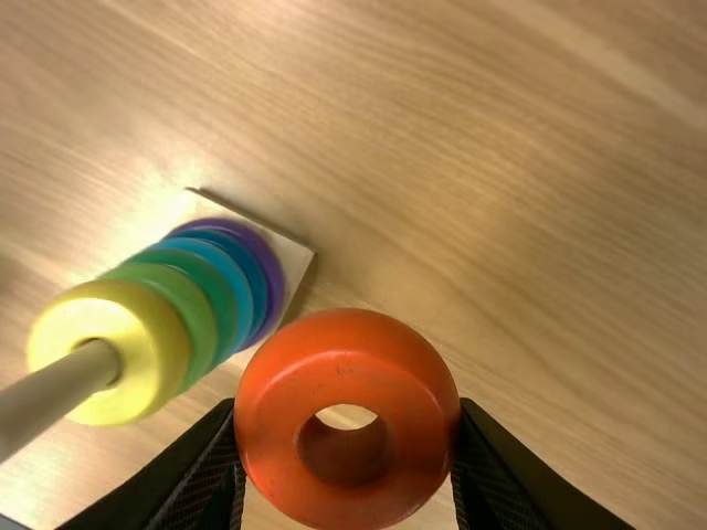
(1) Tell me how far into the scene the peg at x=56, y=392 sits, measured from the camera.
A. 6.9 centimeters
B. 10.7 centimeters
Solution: B. 10.7 centimeters
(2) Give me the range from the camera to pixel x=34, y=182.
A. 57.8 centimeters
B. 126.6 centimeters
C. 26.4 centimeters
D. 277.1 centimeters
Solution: C. 26.4 centimeters
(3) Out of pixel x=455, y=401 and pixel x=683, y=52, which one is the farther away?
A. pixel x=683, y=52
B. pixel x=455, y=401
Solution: A. pixel x=683, y=52
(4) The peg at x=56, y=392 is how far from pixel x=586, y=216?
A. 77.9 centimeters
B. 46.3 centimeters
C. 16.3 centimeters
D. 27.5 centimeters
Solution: D. 27.5 centimeters
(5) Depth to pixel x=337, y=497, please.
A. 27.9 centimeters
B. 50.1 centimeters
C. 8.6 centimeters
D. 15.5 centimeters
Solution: C. 8.6 centimeters
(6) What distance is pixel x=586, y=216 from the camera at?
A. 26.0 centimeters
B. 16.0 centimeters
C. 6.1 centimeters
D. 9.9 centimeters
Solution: A. 26.0 centimeters
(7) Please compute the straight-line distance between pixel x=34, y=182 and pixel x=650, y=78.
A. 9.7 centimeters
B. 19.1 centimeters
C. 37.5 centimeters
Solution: C. 37.5 centimeters
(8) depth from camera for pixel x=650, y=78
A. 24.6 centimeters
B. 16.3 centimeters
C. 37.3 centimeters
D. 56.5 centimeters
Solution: A. 24.6 centimeters
